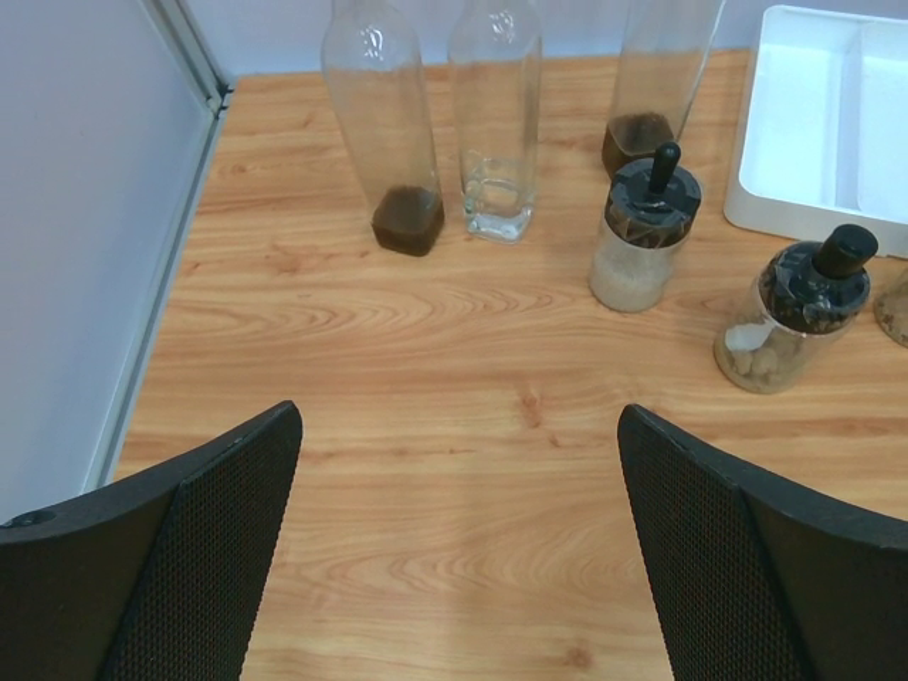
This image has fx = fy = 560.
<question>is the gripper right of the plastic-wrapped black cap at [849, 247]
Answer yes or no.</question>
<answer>no</answer>
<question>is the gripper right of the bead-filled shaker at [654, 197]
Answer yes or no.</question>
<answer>no</answer>
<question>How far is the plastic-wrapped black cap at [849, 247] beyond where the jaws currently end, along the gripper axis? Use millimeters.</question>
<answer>158 mm in the pointing direction.</answer>
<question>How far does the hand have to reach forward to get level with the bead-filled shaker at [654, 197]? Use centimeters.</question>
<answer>23.6 cm forward.</answer>
